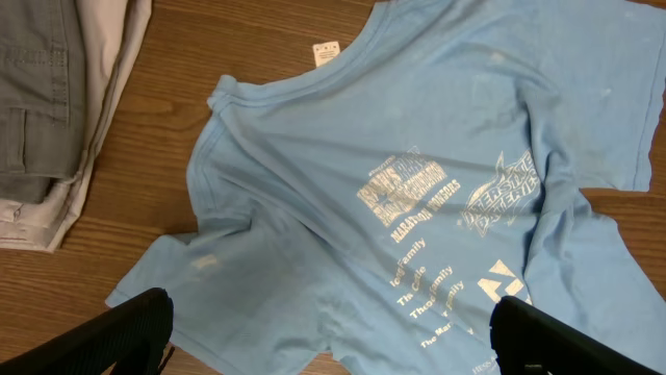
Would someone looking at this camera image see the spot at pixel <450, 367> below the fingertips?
Yes
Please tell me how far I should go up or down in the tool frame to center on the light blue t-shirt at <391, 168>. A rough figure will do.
Down 0.06 m
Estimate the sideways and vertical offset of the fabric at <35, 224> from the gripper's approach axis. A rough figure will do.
Left 0.24 m, down 0.07 m
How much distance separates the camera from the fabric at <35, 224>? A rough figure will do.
Roughly 0.27 m
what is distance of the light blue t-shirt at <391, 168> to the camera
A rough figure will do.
Roughly 0.35 m
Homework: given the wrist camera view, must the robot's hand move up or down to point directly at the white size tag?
Up
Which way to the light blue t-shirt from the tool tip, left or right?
Right
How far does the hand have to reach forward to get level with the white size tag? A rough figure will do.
Roughly 0.29 m
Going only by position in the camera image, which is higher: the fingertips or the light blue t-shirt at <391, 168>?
The light blue t-shirt at <391, 168>
